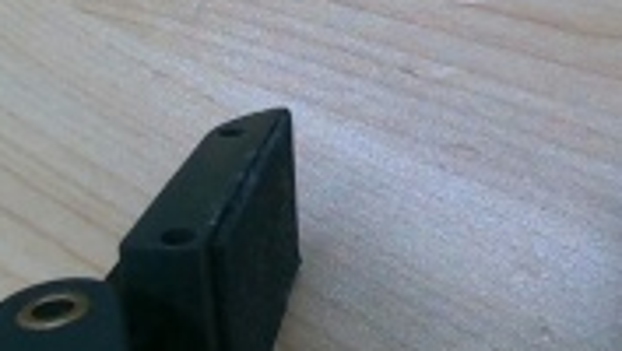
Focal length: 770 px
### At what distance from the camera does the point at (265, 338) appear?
81 mm

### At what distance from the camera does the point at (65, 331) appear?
65 mm

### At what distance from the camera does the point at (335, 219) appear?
113 mm

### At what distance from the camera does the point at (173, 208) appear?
74 mm

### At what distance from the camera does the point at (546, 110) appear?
116 mm

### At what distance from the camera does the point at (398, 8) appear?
129 mm

